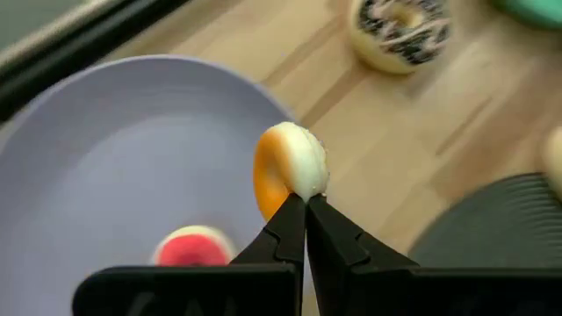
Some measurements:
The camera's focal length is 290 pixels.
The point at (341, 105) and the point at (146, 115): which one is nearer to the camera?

the point at (146, 115)

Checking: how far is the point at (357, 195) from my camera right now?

21.6 cm

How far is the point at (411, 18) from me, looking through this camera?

22.0 cm

